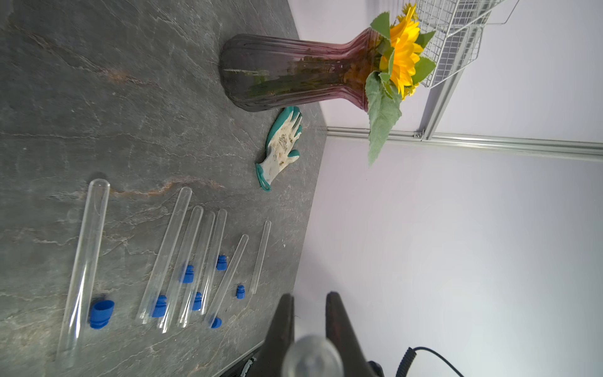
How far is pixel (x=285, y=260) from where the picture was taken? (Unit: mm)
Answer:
636 millimeters, roughly.
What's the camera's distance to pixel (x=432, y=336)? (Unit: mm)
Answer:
I'd say 660 millimeters.
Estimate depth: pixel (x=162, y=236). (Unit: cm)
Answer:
Its depth is about 25 centimeters.
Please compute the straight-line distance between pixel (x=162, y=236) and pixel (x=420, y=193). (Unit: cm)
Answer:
80 centimeters or so.
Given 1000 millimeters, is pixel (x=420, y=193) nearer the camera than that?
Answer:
Yes.
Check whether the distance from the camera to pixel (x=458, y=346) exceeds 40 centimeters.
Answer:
Yes.
